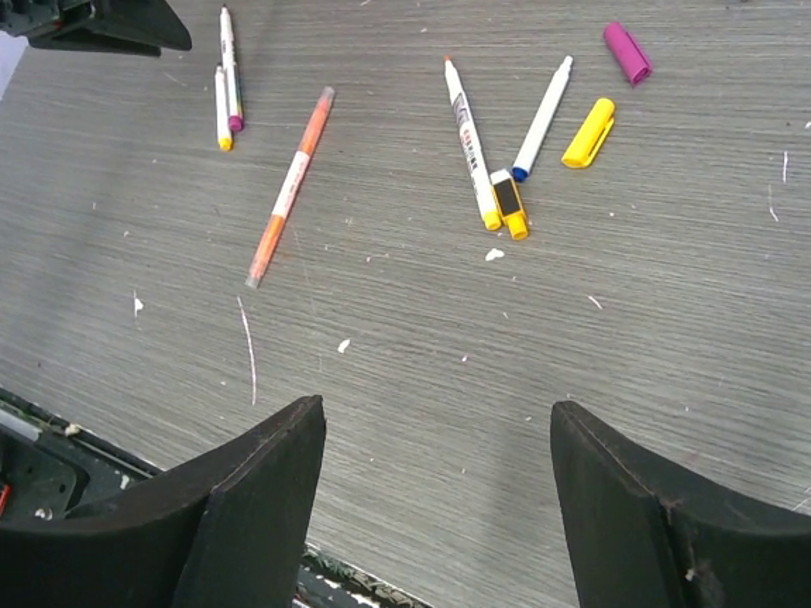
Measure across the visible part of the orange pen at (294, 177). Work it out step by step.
True span ≈ 15.6 cm
Edge pixels: (250, 287), (330, 88)
Span in pixels = √((330 − 250)² + (287 − 88)²) = 214 px
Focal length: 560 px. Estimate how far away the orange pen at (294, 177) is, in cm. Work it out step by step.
Distance from the camera = focal length × true span ÷ span in pixels = 560 × 15.6 ÷ 214 = 40.8 cm
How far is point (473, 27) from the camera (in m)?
0.369
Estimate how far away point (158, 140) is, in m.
0.459
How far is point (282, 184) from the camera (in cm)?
39.5
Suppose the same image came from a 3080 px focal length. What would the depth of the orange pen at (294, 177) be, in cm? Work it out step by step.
Distance from the camera = focal length × true span ÷ span in pixels = 3080 × 15.6 ÷ 214 = 224.5 cm
